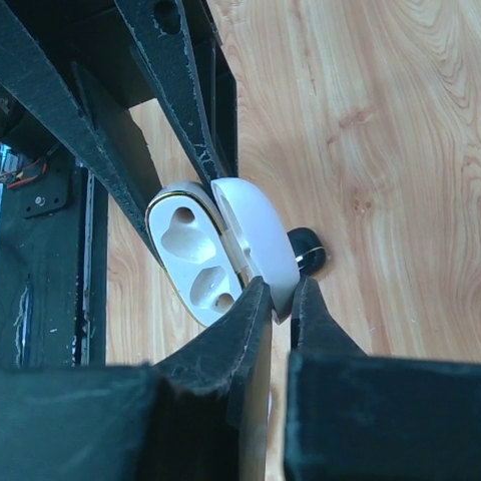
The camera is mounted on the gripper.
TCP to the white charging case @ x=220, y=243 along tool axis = 0.007 m
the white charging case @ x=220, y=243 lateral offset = left by 0.018 m
